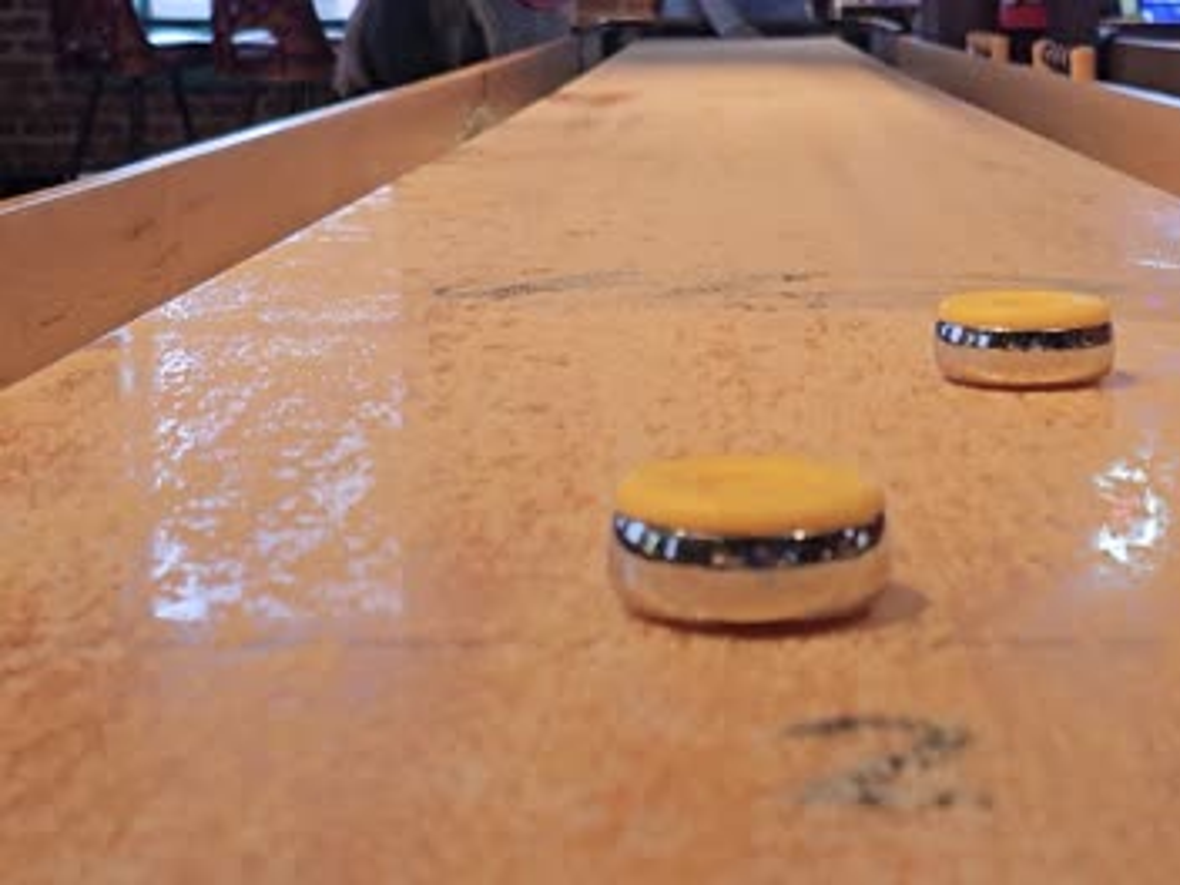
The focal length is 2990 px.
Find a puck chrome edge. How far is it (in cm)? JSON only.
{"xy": [749, 588], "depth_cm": 64.3}
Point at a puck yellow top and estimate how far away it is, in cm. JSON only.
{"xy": [749, 497], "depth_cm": 64.5}
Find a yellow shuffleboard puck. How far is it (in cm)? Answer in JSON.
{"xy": [745, 541], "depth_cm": 63.4}
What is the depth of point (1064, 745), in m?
0.611
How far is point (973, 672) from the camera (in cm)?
65.2
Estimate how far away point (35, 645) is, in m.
0.675
